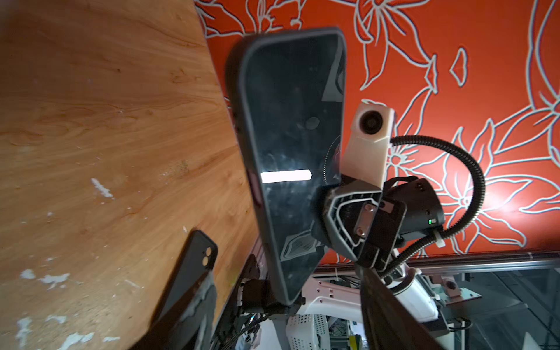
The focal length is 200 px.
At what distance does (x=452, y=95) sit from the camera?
528 millimetres

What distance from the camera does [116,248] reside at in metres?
0.239

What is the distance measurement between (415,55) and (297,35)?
0.607 metres

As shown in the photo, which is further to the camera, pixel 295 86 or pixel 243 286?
pixel 243 286

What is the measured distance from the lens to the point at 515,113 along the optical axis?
0.514m

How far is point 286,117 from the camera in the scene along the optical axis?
3.10 inches

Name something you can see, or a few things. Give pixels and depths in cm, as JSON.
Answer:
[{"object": "phone case", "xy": [239, 105], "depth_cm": 6.4}]

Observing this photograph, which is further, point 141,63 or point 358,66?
point 358,66

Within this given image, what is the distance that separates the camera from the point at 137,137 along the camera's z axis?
0.291 metres

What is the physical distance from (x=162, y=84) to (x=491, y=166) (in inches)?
33.74

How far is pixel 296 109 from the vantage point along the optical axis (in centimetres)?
8.1

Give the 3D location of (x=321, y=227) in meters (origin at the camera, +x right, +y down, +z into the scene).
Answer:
(0.026, 0.039, 0.140)

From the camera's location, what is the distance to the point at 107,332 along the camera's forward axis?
21.7 centimetres

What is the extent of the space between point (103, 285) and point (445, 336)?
1.845 ft

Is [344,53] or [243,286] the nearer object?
[344,53]

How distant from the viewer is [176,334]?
6.4cm

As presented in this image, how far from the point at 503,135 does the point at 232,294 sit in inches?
31.45

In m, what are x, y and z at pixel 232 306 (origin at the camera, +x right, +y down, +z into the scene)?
(-0.111, 0.278, 0.421)
